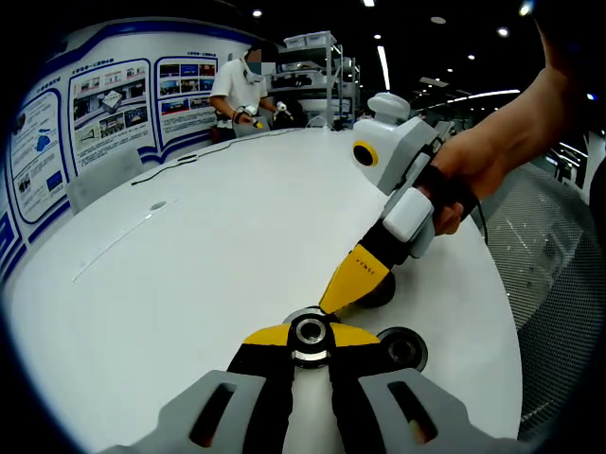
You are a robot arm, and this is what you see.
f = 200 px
[request] Find the distance between the person @ <240, 85> and the camera. Answer in centimetres. Roughly is fine. Write numbers in words.
[reply] One hundred seven centimetres
[request] Which one is farther, camera-wise: the wheel @ <311, 339> or pixel <382, 325>?
[reply] Pixel <382, 325>
[request] If you measured from the camera, would pixel <182, 96> or pixel <253, 257> be closer?
[reply] Pixel <253, 257>
[request] what is distance of pixel <217, 179> to the camera
Answer in centimetres. Roughly is fine. Write numbers in words.
[reply] Forty-five centimetres
[request] In terms of distance from the camera, does pixel <324, 248> exceed pixel <280, 196>?
[reply] No
[request] Estimate the distance between the camera and pixel <190, 254>. Answer in centimetres. Roughly is fine. Write numbers in words.
[reply] Twenty-one centimetres
[request] How far from the wheel @ <311, 339> is the person @ <240, 85>, in centimetres? Roughly is fine. Write numbers in words.
[reply] One hundred fifty-three centimetres
